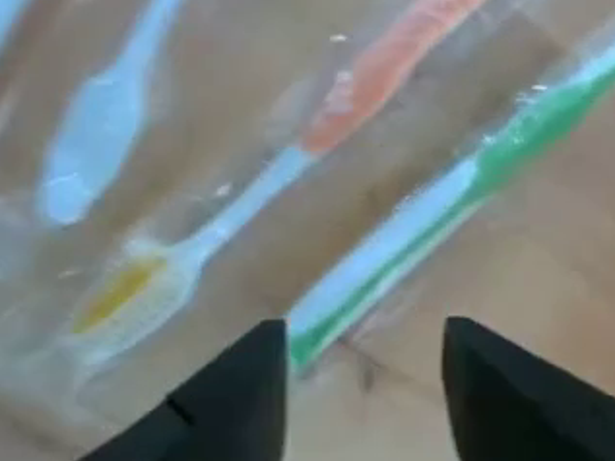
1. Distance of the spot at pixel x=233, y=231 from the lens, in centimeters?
14.3 centimeters
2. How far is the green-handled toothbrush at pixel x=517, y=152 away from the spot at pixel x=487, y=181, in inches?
0.4 inches
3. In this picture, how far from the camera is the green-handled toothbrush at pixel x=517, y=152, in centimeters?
15.3 centimeters
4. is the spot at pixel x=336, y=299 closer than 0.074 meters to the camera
No
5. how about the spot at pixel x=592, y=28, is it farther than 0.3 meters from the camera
No
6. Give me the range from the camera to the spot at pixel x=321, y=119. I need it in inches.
5.7 inches
